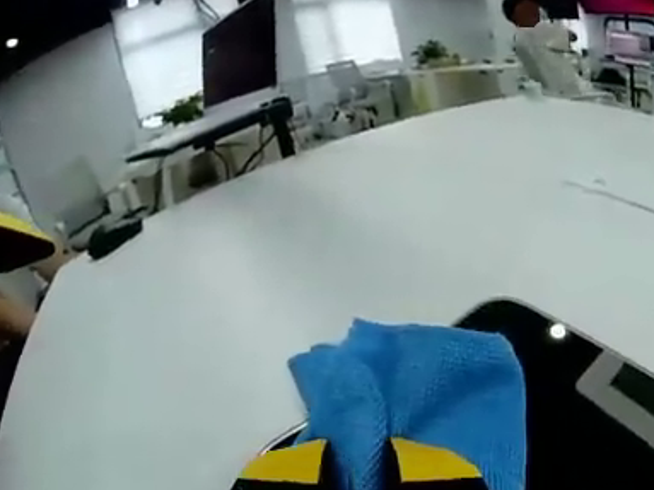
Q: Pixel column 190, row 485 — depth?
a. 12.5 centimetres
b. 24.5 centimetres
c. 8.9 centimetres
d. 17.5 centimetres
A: a
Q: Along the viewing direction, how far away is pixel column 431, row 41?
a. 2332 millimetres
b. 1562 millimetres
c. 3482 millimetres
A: c
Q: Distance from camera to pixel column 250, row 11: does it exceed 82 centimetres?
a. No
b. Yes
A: a
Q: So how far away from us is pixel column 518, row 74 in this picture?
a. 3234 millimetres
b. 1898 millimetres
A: a
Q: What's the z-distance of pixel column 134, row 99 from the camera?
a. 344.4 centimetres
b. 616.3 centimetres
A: a
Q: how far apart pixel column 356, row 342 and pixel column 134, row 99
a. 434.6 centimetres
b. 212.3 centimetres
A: a
